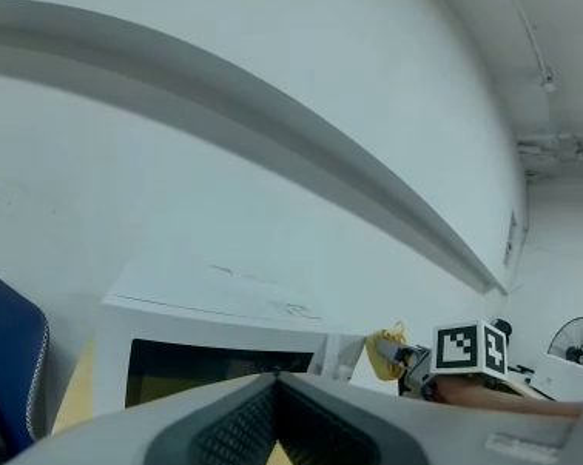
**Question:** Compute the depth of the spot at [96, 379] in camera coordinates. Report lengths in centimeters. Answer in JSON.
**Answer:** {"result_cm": 18.5}

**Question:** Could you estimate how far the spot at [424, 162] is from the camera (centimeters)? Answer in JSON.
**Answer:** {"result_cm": 91.5}

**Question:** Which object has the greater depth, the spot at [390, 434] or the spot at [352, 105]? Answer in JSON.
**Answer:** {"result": "spot at [352, 105]"}

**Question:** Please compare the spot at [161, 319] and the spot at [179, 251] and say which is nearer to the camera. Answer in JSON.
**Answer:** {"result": "spot at [161, 319]"}

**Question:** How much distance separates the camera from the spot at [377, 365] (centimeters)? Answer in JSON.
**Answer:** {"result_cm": 35.1}

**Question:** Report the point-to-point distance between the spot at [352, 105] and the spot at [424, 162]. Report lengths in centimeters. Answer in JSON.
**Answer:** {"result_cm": 44.1}

